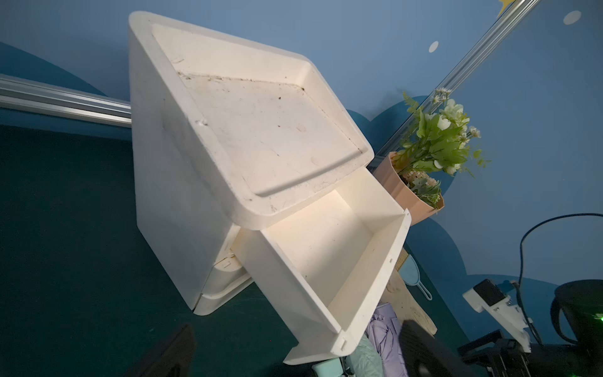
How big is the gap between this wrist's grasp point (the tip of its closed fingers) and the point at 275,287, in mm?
105

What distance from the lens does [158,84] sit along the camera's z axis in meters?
0.165

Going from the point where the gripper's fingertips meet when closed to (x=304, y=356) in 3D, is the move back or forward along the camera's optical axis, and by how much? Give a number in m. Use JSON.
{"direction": "forward", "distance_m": 0.097}

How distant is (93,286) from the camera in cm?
27.5

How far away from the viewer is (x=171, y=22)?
195 mm

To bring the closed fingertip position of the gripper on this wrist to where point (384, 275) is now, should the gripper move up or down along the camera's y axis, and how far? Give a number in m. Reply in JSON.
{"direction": "down", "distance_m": 0.020}

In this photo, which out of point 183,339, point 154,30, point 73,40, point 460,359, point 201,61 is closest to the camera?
point 183,339

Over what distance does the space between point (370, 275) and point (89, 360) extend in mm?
332

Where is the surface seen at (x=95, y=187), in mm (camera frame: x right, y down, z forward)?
(-328, -27, 342)

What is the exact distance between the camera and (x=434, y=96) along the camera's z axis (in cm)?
54.1

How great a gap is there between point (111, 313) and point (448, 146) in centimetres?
68.4

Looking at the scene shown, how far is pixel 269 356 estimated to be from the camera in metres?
0.329

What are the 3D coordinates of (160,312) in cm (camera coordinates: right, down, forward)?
(-19.2, 14.0, 29.4)

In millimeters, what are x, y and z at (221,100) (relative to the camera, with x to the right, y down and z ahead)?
(-82, -104, 227)

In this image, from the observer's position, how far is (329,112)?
1.146ft

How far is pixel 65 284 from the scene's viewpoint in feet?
0.868

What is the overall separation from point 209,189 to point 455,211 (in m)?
0.738

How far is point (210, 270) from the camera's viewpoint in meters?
0.219

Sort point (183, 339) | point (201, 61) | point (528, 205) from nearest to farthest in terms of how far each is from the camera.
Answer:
1. point (183, 339)
2. point (201, 61)
3. point (528, 205)

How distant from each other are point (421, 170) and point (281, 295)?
0.546 metres

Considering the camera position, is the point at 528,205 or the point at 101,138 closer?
the point at 101,138

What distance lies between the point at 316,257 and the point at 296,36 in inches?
15.63

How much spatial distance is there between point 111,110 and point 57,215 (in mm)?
170

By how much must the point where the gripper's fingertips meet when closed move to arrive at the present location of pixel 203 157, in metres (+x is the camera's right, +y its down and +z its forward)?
(-0.072, -0.083, 0.065)

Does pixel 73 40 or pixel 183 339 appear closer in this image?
pixel 183 339

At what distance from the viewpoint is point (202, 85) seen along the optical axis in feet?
0.740
